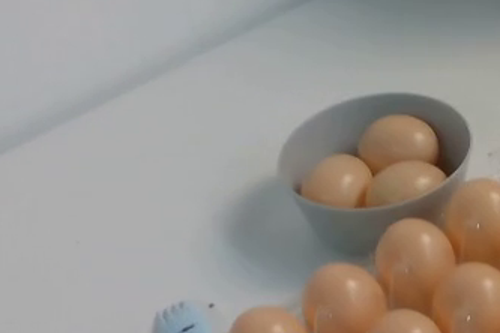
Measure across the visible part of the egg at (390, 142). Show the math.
True span ≈ 5.1 cm
Endpoints: (357, 148), (436, 136)
Span in pixels = √((436 - 357)² + (148 - 136)²) = 80 px
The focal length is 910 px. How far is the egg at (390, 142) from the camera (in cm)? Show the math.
Distance = focal length × true span / span in pixels = 910 × 5.1 / 80 = 58.0 cm
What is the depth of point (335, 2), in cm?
84.4
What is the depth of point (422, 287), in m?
0.472
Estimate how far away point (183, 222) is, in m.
0.633
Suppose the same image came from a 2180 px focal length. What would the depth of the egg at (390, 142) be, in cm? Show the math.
Distance = focal length × true span / span in pixels = 2180 × 5.1 / 80 = 139.0 cm
